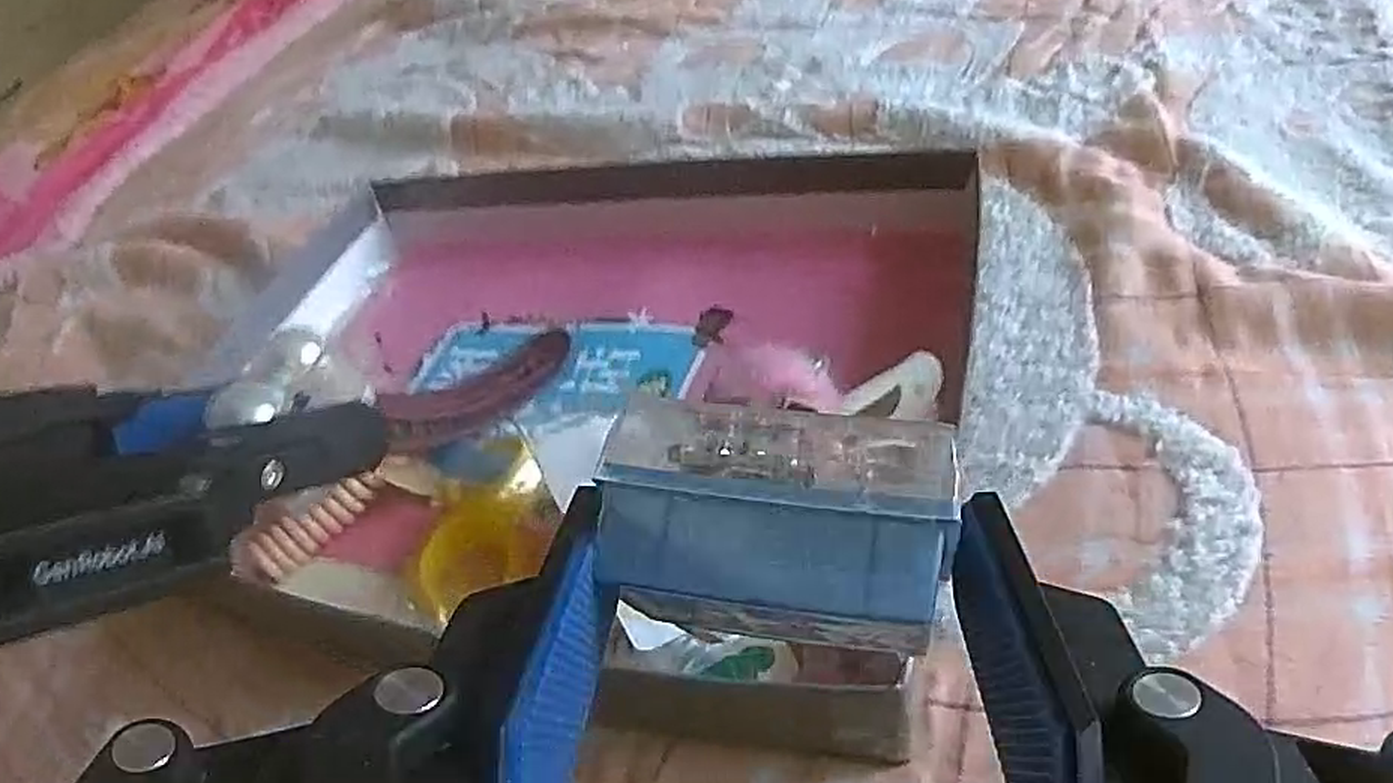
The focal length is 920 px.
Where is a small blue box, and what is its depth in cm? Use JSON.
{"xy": [739, 518], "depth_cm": 10.2}
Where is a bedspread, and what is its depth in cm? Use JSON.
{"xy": [1381, 354], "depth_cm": 26.6}
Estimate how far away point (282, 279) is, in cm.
37.8
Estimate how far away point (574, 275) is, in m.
0.395
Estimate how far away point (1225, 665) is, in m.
0.201
